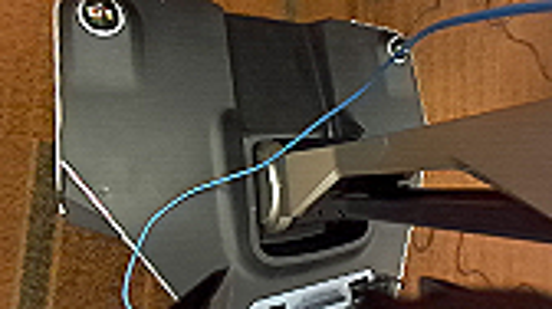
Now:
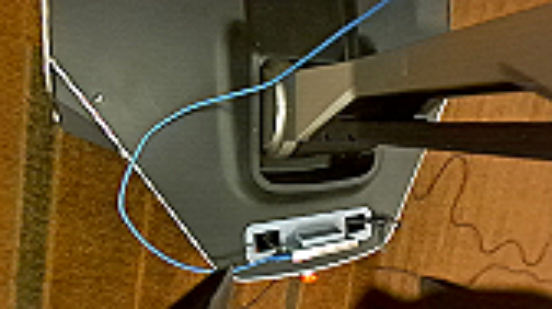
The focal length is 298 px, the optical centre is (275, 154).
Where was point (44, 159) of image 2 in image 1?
[44, 248]
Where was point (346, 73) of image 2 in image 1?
[329, 158]
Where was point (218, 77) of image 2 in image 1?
[215, 162]
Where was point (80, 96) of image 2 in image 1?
[86, 191]
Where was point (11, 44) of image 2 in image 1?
[18, 141]
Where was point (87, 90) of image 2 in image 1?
[93, 185]
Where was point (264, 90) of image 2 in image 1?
[257, 172]
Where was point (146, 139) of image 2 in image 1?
[149, 227]
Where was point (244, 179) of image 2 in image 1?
[245, 255]
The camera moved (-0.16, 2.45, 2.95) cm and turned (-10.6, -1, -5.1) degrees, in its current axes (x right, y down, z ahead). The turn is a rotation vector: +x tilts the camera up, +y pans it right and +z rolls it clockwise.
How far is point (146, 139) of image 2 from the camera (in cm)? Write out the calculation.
Same point in image 1: (149, 227)
Lens distortion: small
With the camera's turn undone = (149, 227) rotated by (10.6, 1, 5.1) degrees = (155, 159)
Parallax in y = 159 - 139 = 20 px
Pixels from centre = 159 - 154 = 5 px
Depth = (focal length * move down - pixels from centre * move ahead) / parallax = (298 * 2.45 - 5 * 2.95) / 20 = (730.1 - 14.75) / 20 = 715.35 / 20 = 35.8 cm
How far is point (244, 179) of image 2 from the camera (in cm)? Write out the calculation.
Same point in image 1: (245, 255)
Lens distortion: small
With the camera's turn undone = (245, 255) rotated by (10.6, 1, 5.1) degrees = (245, 194)
Parallax in y = 194 - 179 = 15 px
Pixels from centre = 194 - 154 = 40 px
Depth = (focal length * move down - pixels from centre * move ahead) / parallax = (298 * 2.45 - 40 * 2.95) / 15 = (730.1 - 118) / 15 = 612.1 / 15 = 40.8 cm
